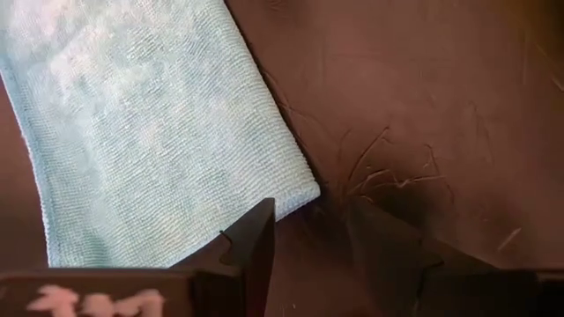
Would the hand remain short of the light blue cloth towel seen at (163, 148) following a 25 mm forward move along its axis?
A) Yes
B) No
A

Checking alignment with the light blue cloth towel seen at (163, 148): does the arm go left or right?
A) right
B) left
B

